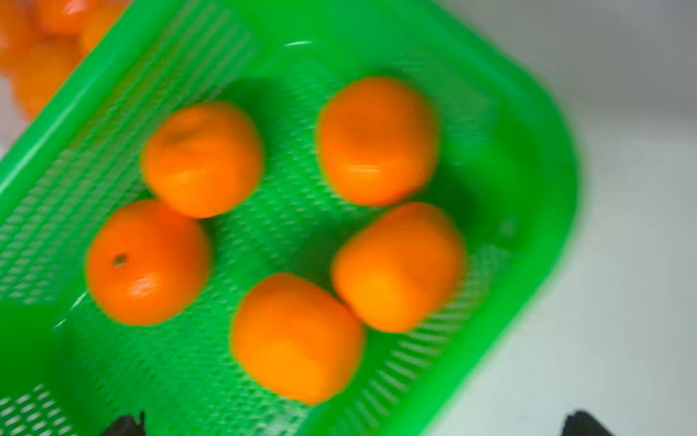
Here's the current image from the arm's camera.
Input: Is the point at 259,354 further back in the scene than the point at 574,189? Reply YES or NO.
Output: YES
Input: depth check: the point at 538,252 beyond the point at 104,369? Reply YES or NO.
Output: NO
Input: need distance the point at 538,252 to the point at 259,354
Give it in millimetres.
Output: 156 mm
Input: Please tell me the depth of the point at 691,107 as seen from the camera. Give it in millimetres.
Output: 287 mm
